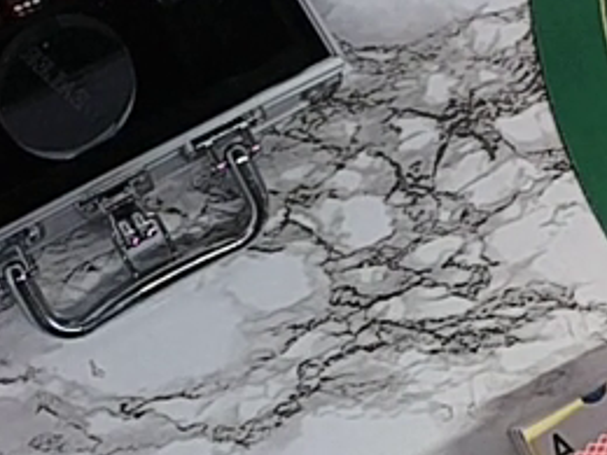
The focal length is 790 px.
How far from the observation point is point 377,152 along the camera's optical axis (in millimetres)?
324

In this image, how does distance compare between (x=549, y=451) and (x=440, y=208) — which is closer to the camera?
(x=549, y=451)

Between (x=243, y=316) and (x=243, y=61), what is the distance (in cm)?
10.0

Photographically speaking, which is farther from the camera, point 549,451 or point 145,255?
point 145,255

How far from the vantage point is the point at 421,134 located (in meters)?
0.327

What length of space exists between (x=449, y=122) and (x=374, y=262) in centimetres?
6.9

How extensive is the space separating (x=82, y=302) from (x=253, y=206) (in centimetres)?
7.8

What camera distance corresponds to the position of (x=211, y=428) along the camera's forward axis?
0.294m

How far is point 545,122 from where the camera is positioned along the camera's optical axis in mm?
330

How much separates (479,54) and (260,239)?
5.01 inches

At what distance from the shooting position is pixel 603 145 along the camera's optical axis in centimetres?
32.6

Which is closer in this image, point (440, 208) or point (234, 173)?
point (234, 173)

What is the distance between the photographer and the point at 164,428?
293 millimetres

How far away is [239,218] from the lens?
314 mm

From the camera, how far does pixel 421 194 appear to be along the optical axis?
0.320 meters

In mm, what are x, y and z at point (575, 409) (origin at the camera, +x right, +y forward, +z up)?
(100, 279, -70)

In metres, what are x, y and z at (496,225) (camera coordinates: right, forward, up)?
(0.079, 0.318, 0.001)

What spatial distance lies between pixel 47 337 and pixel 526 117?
8.68 inches

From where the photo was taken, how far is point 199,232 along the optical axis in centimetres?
31.3

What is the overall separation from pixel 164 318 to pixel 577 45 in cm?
21.8

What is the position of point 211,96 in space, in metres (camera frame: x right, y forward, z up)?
(-0.035, 0.296, 0.049)
